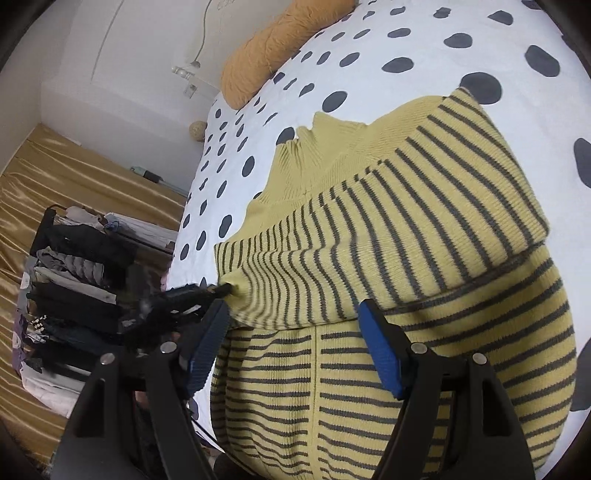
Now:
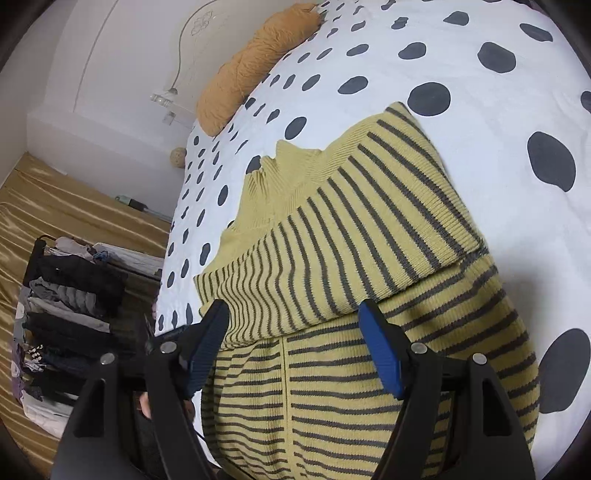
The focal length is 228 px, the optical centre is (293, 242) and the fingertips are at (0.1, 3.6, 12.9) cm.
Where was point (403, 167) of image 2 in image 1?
[474, 153]
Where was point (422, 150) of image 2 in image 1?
[493, 139]
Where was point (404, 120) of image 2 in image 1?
[470, 108]
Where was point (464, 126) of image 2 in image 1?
[516, 121]
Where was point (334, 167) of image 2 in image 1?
[384, 142]
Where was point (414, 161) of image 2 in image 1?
[486, 149]
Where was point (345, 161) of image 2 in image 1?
[403, 141]
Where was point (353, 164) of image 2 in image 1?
[413, 146]
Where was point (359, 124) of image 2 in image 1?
[413, 104]
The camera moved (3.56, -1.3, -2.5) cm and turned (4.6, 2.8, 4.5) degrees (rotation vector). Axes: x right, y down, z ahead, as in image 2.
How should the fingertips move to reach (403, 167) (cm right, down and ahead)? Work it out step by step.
Match in image 1: (474, 153)
Lens distortion: too large to triangulate
Depth ≈ 19.3 cm
Right of the camera ≈ 10.6 cm
Down from the camera ≈ -7.3 cm
From the fingertips = (right, down, depth) − fingertips = (10.6, -7.3, 19.3) − (0.1, 3.6, 12.9) = (10.5, -10.9, 6.4) cm
Between the fingers? no
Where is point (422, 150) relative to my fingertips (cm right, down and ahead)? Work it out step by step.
Match in image 1: (493, 139)
Lens distortion: too large to triangulate
Depth ≈ 18.3 cm
Right of the camera ≈ 12.6 cm
Down from the camera ≈ -9.1 cm
From the fingertips = (right, down, depth) − fingertips = (12.6, -9.1, 18.3) − (0.1, 3.6, 12.9) = (12.5, -12.7, 5.4) cm
Between the fingers? no
